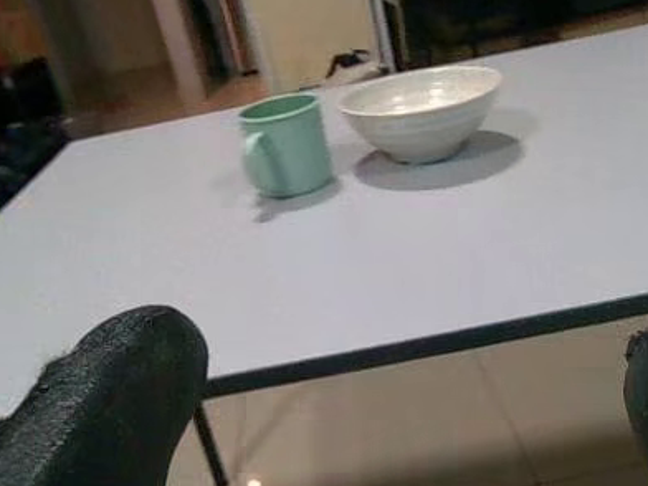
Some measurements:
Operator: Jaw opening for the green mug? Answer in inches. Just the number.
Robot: 2.9
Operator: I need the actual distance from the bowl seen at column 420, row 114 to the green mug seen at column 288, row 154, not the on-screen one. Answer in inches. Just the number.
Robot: 4.6
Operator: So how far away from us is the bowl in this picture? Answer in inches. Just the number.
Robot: 21.8
